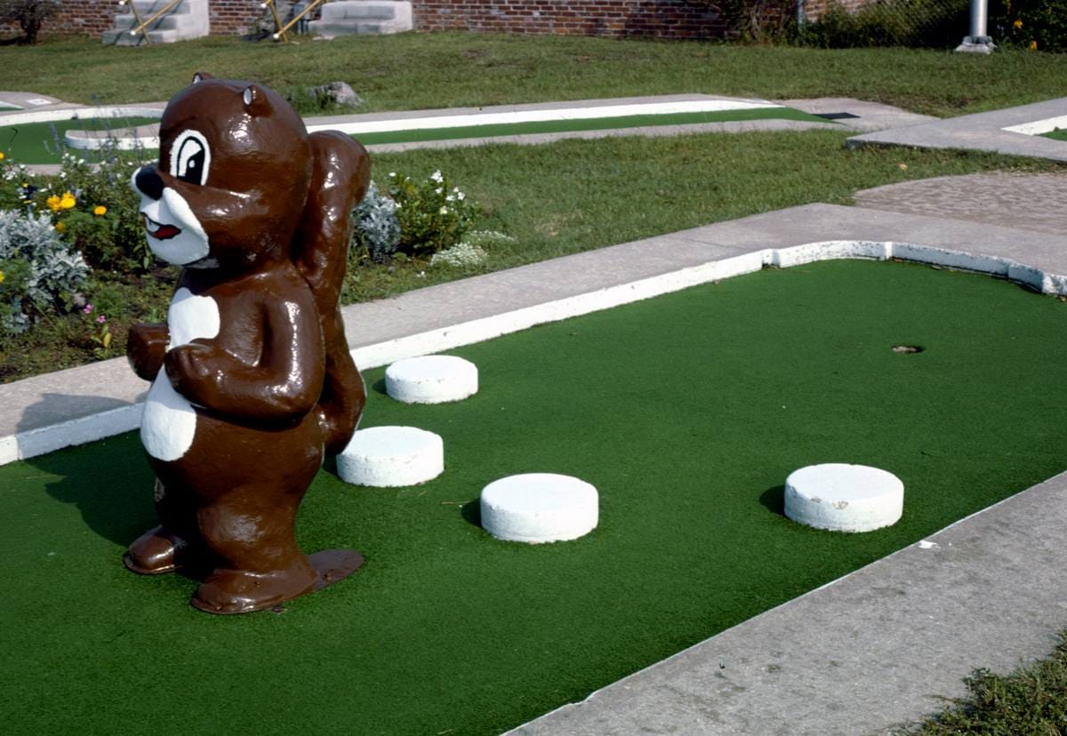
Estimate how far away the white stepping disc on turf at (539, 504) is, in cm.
448.8
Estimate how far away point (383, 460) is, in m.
4.977
